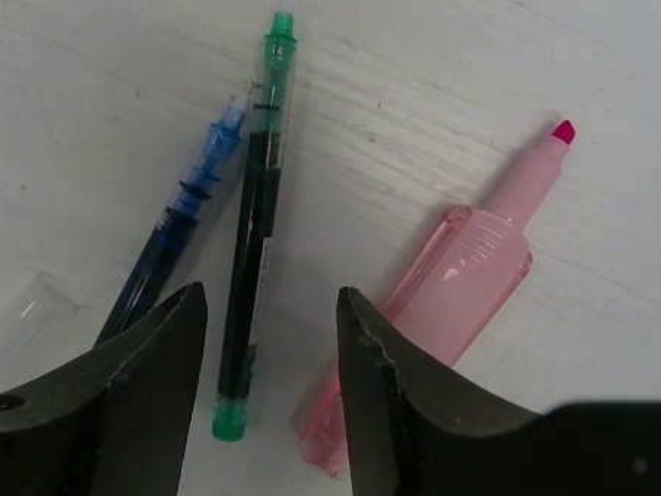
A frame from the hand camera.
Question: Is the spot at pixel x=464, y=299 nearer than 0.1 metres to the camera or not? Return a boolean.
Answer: False

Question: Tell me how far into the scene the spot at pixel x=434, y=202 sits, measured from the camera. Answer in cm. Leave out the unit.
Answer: 16.3

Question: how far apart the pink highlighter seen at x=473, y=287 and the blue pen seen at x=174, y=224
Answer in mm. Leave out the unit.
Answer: 80

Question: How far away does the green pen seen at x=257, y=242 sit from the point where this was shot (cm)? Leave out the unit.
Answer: 15.3

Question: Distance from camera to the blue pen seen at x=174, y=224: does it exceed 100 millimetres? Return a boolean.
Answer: True

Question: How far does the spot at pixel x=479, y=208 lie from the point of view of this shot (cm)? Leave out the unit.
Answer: 15.5

